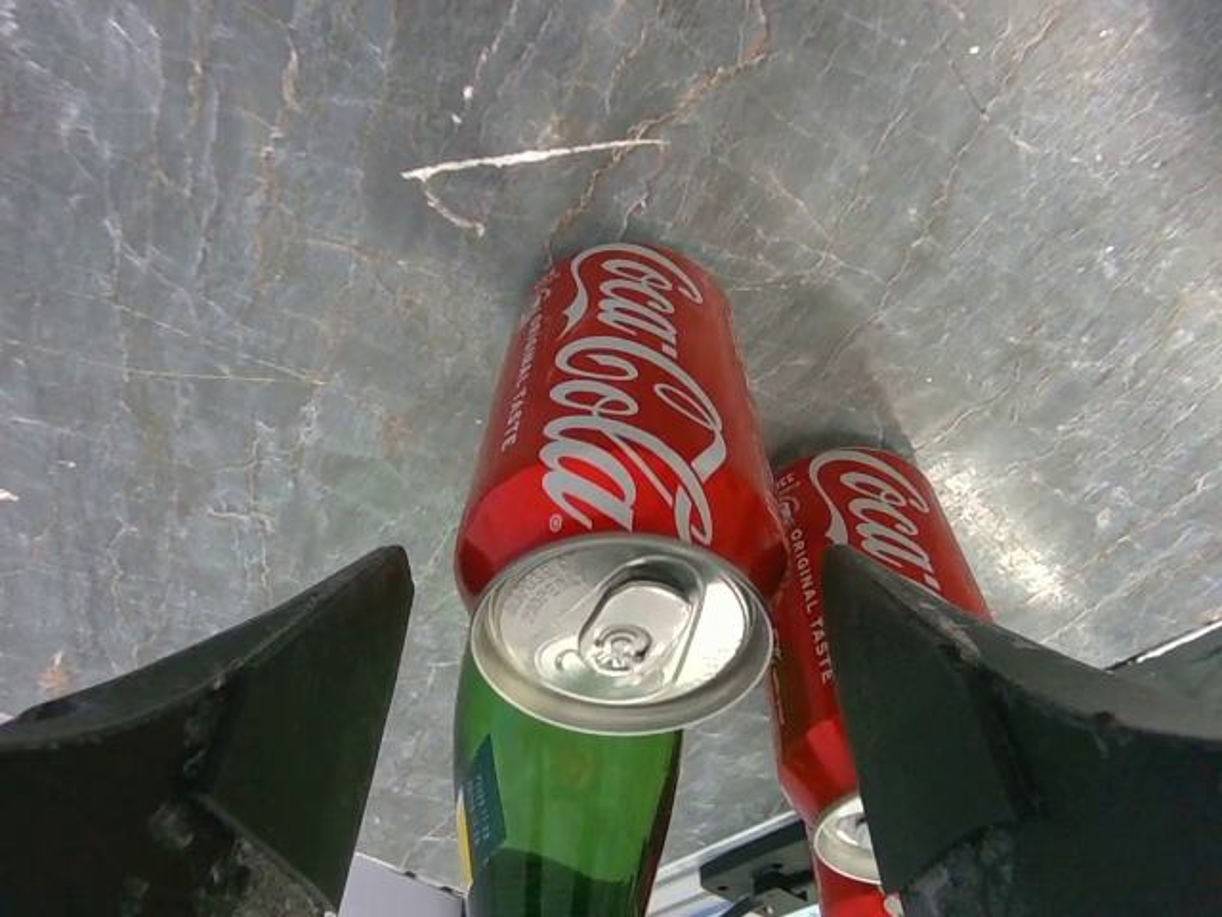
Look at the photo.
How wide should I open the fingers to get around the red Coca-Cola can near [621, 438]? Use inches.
~2.2 inches
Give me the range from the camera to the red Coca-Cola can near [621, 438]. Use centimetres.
~12.7 centimetres
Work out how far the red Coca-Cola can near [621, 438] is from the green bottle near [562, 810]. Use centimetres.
~10.0 centimetres
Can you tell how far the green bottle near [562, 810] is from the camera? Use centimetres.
~17.5 centimetres
